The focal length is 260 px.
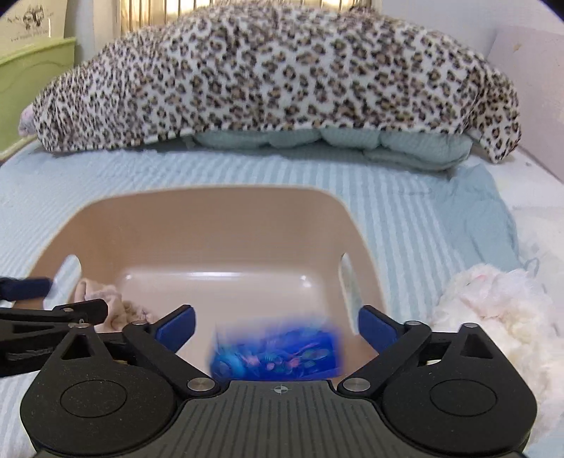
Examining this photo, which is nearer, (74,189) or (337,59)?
(337,59)

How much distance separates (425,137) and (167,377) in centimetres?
58.7

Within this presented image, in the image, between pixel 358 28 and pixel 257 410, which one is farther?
pixel 358 28

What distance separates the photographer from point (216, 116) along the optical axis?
0.502 meters

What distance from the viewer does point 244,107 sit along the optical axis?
0.482 m

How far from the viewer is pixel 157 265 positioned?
309mm

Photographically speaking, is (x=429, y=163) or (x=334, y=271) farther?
(x=429, y=163)

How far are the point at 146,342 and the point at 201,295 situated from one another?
22.6 centimetres

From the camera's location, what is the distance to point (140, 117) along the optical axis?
50.7cm

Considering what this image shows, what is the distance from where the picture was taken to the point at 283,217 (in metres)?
0.277

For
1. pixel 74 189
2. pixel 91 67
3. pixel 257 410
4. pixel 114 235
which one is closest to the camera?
pixel 257 410

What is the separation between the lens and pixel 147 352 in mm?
69

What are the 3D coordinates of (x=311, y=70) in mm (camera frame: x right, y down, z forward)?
(57, -337, 420)

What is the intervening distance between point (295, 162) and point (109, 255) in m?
0.402

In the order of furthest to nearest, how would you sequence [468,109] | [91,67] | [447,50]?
[91,67]
[468,109]
[447,50]

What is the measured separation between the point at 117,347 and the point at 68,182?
0.632m

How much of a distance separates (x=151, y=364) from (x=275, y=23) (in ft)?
2.001

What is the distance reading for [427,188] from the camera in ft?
1.592

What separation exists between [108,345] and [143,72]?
24.51 inches

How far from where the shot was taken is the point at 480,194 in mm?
429

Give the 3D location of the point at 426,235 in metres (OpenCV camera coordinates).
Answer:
(0.237, -0.019, 0.385)

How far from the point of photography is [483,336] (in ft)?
0.228

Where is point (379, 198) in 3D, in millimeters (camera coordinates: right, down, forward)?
(176, -87, 446)
